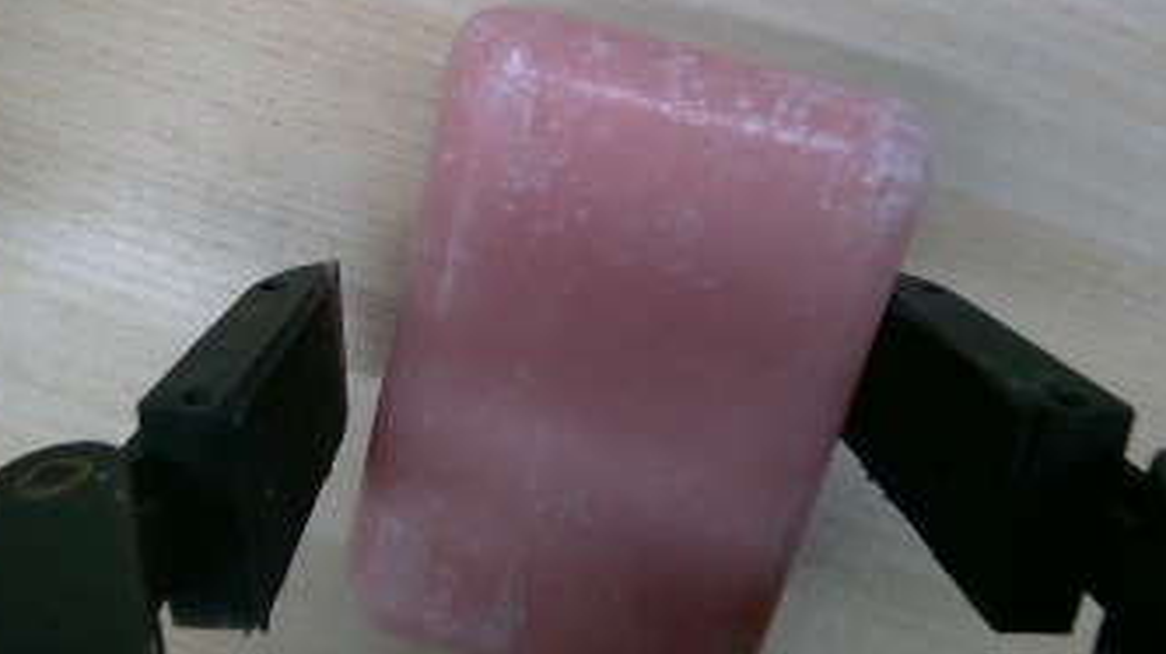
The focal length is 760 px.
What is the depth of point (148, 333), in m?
0.116
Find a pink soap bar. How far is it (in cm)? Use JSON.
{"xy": [674, 194], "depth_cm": 7.8}
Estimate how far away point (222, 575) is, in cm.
6.5
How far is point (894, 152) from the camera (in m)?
0.077
